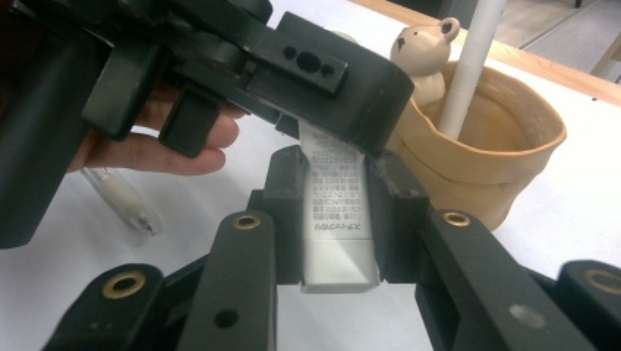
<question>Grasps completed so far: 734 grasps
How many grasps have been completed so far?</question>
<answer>So far, 734 grasps have been completed.</answer>
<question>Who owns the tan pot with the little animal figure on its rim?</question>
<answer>I can't tell from the photo who owns the pot.</answer>
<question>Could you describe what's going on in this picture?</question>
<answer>A black gripper is holding a white item covered in small printed text above a white tabletop. Behind it stands a tan pot decorated with a bear-like figure, with a white rod sticking out of it. On the left, a person's fingers are visible near a pen on the table.</answer>
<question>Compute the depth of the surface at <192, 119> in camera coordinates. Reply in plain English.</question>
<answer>The surface at <192, 119> sits about 13.7 cm away.</answer>
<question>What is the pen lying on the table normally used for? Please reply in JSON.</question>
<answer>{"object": "pen", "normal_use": "writing or drawing"}</answer>
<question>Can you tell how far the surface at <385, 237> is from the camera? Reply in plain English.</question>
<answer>Depth: 7.6 cm.</answer>
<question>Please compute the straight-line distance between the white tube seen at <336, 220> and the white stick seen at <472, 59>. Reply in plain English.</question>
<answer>Roughly 12.5 cm.</answer>
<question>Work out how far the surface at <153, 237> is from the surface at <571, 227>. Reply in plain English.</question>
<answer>25.0 cm or so.</answer>
